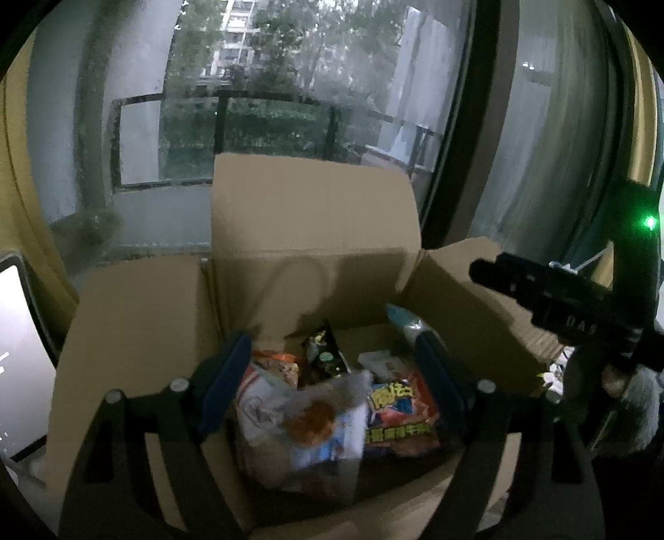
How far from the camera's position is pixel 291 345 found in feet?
1.00

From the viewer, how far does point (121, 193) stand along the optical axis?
243 mm

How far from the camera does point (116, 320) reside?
12.7 cm

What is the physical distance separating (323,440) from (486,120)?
42.1cm

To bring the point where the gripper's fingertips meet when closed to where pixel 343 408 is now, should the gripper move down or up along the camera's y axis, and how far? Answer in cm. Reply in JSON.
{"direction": "down", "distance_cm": 4.5}

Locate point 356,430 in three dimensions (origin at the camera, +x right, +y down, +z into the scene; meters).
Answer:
(0.015, 0.098, 0.130)

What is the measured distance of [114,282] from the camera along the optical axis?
0.15m

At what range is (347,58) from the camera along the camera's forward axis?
0.790 ft

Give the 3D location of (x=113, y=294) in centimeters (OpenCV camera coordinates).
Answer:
(-16.9, 2.0, 14.3)

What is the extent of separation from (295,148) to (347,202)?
10.2 cm

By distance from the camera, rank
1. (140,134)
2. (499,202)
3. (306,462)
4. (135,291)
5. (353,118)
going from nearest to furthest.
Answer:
(306,462) < (135,291) < (140,134) < (353,118) < (499,202)

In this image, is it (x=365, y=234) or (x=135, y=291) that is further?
(x=365, y=234)

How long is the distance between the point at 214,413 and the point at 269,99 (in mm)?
312

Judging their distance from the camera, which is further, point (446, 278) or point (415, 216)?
point (415, 216)

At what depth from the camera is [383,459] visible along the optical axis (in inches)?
7.03

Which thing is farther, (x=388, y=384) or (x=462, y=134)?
(x=462, y=134)

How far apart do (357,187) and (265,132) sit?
0.14m

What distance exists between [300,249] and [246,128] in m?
0.17

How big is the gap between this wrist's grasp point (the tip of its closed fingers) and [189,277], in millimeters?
129

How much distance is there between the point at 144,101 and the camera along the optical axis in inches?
7.49

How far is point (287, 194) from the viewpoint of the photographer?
0.26 metres

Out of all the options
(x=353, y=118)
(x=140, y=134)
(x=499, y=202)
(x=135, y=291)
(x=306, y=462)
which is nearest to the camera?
(x=306, y=462)

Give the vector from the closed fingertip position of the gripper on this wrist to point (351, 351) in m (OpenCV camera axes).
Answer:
(0.027, 0.071, 0.179)

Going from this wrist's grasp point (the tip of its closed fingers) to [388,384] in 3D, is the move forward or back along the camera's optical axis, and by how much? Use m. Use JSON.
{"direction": "forward", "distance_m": 0.090}

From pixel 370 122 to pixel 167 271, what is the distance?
12.06 inches

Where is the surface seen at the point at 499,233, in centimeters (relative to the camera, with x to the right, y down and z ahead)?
(40.6, -8.4, 51.2)

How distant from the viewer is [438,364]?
0.279ft
